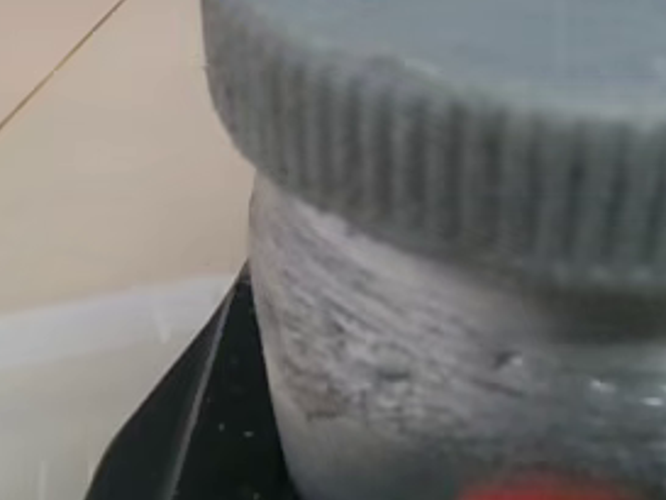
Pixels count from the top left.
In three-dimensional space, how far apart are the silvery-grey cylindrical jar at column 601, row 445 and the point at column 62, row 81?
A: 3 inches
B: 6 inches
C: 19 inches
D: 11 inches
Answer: C: 19 inches
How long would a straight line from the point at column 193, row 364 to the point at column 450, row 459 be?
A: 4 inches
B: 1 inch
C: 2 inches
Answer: B: 1 inch
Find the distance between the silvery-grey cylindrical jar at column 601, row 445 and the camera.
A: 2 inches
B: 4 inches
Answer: A: 2 inches
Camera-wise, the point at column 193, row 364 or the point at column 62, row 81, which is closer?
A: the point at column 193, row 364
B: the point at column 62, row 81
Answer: A: the point at column 193, row 364
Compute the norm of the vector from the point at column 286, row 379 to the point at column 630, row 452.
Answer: 1 inch
